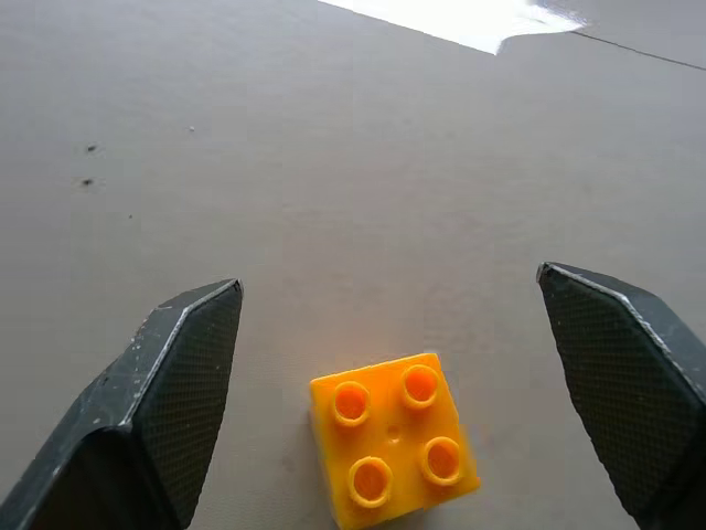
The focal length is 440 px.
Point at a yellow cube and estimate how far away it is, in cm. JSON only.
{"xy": [392, 438], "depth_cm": 10.4}
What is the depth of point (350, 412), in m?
0.105
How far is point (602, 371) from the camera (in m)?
0.076
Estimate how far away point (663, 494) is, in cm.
6.2
